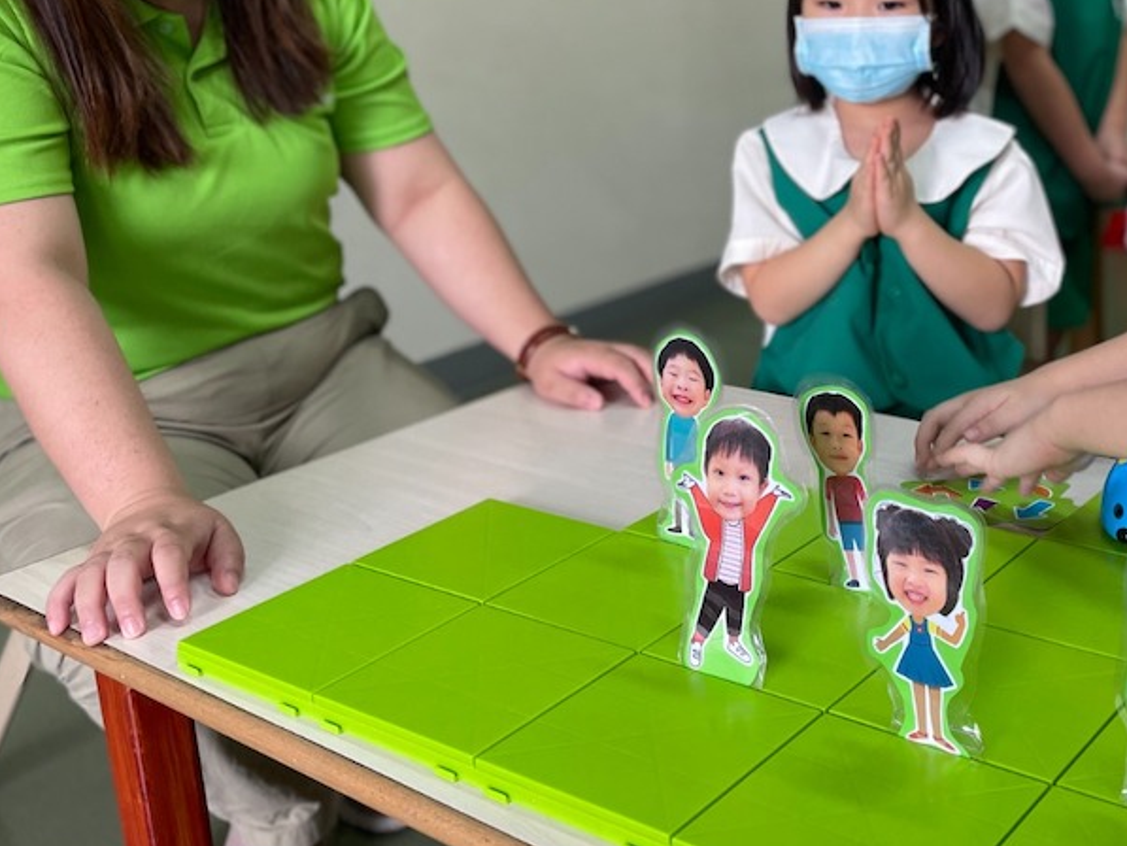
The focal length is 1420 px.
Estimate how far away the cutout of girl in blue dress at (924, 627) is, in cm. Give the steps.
Edges: (927, 499), (927, 747)
Real size: about 12.9 cm
Size in the image = 747 - 499 = 248 px
Depth = focal length * real size / size in the image = 1420 * 12.9 / 248 = 73.9 cm
